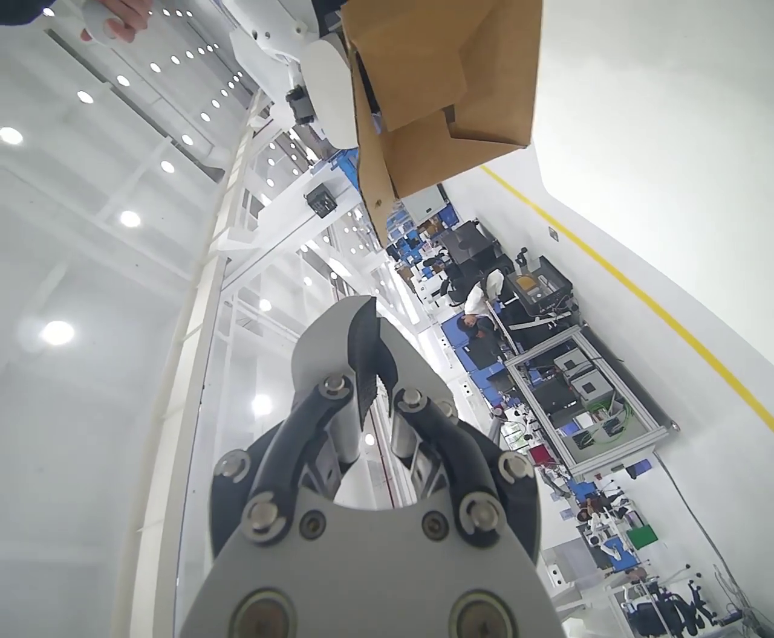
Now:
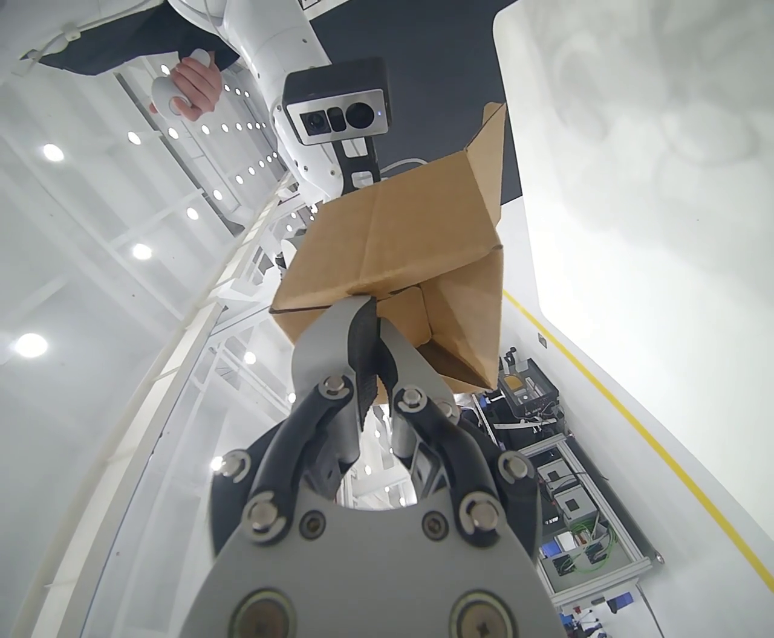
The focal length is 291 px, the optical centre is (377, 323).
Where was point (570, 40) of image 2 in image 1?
out of view
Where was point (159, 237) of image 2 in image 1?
[142, 199]
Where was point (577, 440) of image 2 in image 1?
[592, 328]
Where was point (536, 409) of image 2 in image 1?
[550, 305]
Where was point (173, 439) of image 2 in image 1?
[215, 389]
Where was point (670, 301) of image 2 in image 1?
[666, 138]
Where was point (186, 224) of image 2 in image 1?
[165, 179]
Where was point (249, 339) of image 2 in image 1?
[260, 287]
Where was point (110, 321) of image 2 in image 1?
[123, 294]
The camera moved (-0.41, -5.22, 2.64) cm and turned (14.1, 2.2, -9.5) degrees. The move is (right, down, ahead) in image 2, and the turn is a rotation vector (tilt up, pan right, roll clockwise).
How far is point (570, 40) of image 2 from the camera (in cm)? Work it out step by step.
Same point in image 1: out of view, so can't triangulate
Depth ≈ 29.1 cm
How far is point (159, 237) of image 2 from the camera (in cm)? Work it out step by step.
Same point in image 1: (142, 199)
Lens distortion: too large to triangulate
Depth ≈ 816.7 cm
